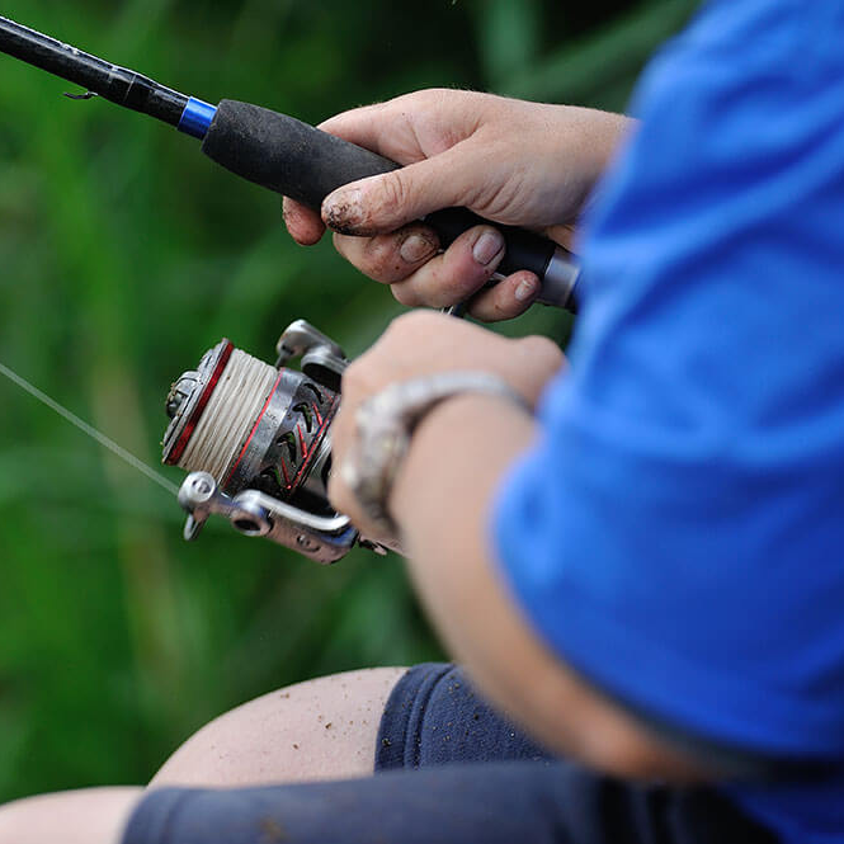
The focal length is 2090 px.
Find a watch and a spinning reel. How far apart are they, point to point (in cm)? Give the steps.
Watch: pixel (397, 429), depth ≈ 57.2 cm
Spinning reel: pixel (263, 444), depth ≈ 73.5 cm
Difference across the image ≈ 4.3 cm
Depth difference = 73.5 - 57.2 = 16.3 cm
Distance = sqrt(difference across the image^2 + depth difference^2) = sqrt(4.3^2 + 16.3^2) = 16.9 cm
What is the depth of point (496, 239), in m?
0.755
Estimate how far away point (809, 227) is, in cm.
49.3
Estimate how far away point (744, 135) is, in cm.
49.8
